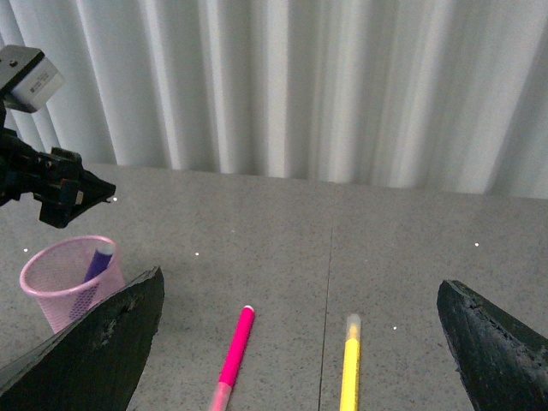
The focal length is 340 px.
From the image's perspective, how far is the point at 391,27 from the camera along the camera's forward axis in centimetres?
57.0

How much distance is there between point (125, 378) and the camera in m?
0.080

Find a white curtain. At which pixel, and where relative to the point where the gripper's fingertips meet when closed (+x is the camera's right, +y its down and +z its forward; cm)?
(300, 86), offset (4.0, -25.2, 53.1)

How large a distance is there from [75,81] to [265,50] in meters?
0.411

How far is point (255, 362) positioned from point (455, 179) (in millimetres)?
548

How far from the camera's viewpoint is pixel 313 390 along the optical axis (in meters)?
0.320

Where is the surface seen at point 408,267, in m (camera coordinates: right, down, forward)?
(0.186, 0.080, 0.471)

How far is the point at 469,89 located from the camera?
1.948 ft

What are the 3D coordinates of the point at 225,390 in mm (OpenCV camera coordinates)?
(-44, 165, 310)

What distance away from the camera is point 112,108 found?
70.3cm

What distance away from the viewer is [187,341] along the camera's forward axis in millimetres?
367

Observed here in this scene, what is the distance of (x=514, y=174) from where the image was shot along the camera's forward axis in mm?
650

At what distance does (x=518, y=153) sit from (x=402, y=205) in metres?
0.241

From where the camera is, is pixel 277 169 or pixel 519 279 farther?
pixel 277 169

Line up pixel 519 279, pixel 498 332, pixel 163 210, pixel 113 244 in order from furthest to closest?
pixel 163 210 → pixel 519 279 → pixel 113 244 → pixel 498 332

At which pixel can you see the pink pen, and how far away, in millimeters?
[235,347], 349 millimeters

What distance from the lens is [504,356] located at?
7.5 centimetres

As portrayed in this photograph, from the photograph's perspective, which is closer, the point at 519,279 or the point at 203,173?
the point at 519,279
